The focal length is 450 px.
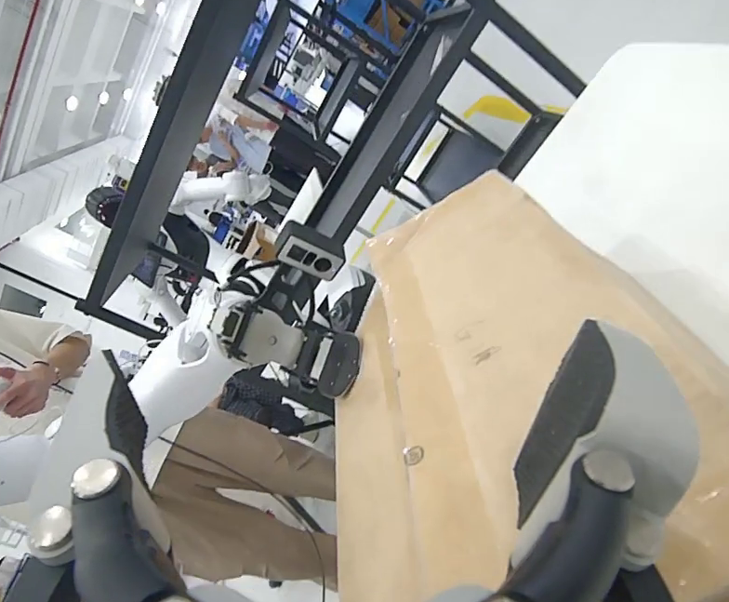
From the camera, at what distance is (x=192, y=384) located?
54.6 cm

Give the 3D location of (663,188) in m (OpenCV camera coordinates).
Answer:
(0.267, -0.098, 0.398)

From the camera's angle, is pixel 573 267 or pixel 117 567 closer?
pixel 117 567

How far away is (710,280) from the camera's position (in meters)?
0.321

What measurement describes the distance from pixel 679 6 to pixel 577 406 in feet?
5.998

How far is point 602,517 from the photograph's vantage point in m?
0.066

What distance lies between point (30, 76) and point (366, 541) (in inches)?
228.01

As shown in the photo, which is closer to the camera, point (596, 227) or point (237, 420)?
point (596, 227)

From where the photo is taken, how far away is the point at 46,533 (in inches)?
2.83

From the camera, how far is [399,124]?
0.731 meters

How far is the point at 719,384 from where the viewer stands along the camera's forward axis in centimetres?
14.1

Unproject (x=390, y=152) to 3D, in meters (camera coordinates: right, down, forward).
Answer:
(0.038, -0.233, 0.735)

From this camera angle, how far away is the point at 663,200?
0.392 metres

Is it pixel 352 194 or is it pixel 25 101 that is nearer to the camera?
pixel 352 194

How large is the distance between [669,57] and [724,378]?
0.457 meters

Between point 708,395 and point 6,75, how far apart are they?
6174 mm

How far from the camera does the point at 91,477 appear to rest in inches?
2.98

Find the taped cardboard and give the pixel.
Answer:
[484,335]
